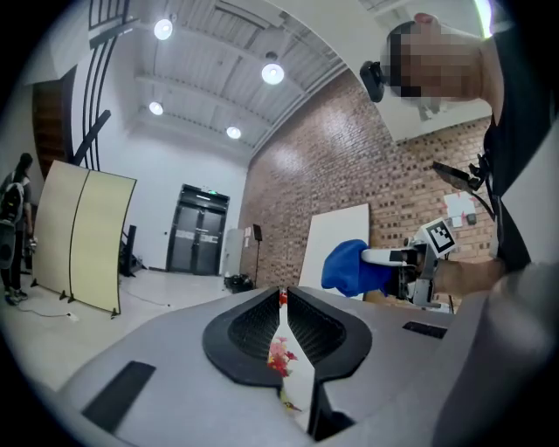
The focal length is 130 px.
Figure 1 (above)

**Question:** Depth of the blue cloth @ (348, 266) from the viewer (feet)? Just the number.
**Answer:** 0.7

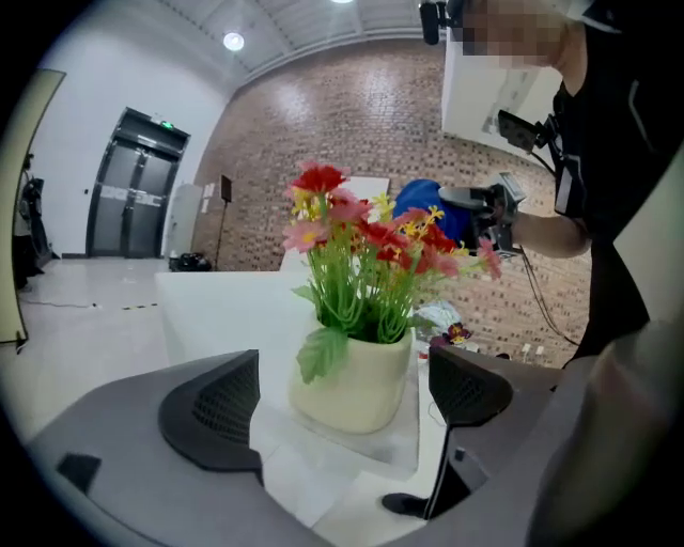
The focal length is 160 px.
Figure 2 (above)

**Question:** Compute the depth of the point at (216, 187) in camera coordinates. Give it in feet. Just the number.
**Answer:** 8.2

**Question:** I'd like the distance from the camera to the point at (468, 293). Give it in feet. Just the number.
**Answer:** 4.3

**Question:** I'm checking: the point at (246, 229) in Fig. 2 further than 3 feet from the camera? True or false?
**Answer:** True

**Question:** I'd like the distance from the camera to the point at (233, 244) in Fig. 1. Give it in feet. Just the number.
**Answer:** 14.0

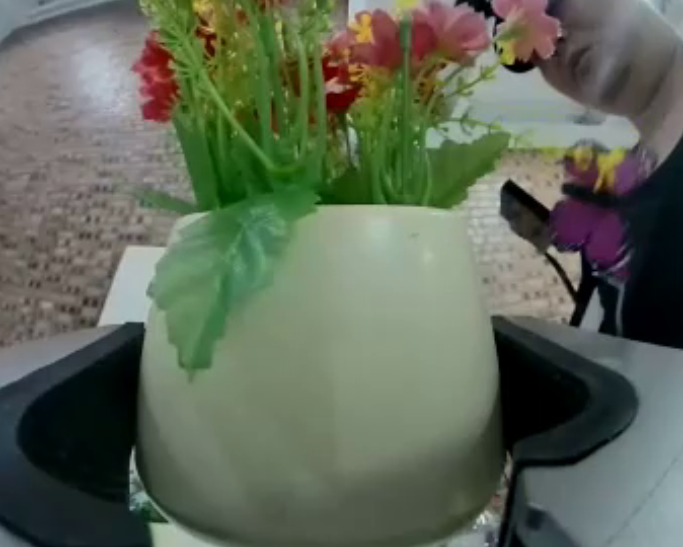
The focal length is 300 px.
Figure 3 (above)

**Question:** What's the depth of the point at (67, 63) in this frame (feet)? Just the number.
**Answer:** 6.7

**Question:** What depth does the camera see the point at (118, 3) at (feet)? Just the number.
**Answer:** 7.9

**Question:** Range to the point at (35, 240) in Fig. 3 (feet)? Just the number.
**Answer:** 5.2

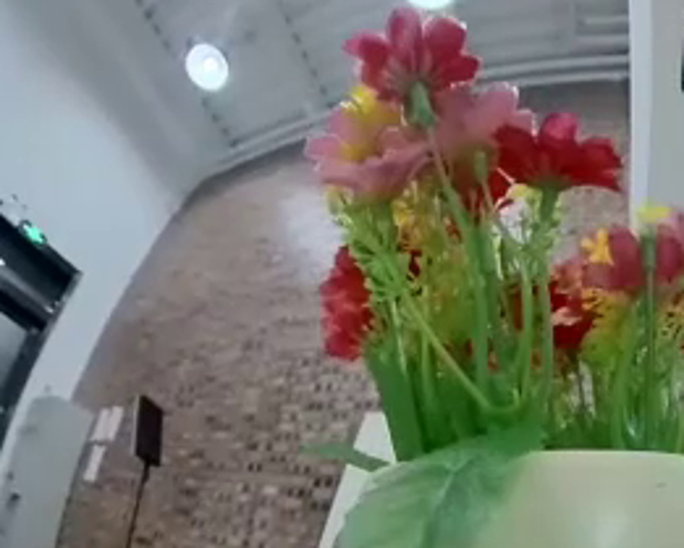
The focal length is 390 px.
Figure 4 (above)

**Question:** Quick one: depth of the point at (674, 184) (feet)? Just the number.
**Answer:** 4.3

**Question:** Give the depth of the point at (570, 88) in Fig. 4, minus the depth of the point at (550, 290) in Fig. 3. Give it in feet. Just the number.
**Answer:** 6.7

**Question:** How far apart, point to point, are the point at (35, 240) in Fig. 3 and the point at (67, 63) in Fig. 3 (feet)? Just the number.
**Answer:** 7.3

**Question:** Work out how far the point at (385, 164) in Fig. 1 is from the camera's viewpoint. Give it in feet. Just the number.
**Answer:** 4.3

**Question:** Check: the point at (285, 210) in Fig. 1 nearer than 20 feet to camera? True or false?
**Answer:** True

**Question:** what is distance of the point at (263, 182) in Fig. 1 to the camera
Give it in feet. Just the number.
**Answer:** 13.3

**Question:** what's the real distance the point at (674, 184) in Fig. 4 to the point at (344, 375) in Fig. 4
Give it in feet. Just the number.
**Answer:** 6.3

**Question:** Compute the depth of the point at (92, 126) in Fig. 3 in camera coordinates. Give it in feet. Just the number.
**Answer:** 6.1

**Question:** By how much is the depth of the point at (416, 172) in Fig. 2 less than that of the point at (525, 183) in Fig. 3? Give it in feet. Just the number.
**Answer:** 1.6

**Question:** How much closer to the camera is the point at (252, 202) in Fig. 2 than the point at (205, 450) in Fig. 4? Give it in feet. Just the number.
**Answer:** 1.3

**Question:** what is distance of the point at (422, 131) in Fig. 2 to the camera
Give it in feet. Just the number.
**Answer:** 4.6

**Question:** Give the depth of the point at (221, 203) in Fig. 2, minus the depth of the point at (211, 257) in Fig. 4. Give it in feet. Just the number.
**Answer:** -6.1

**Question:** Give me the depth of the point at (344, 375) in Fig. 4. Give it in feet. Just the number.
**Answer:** 7.5

